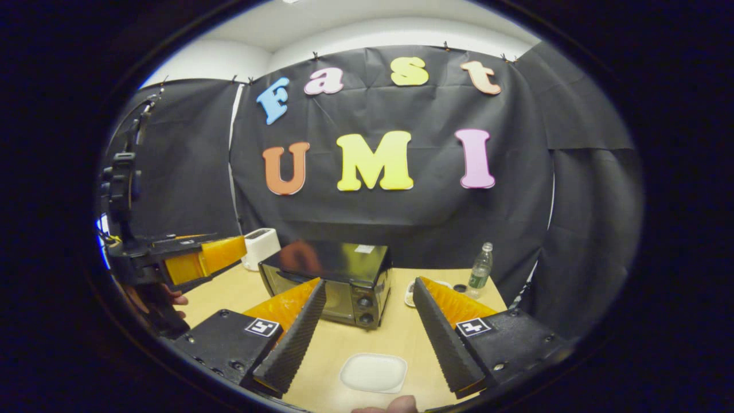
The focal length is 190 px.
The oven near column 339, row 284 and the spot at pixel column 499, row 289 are 90.4 cm apart.
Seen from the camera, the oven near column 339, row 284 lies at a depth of 36.2 cm.
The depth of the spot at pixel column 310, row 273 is 38.4 cm.
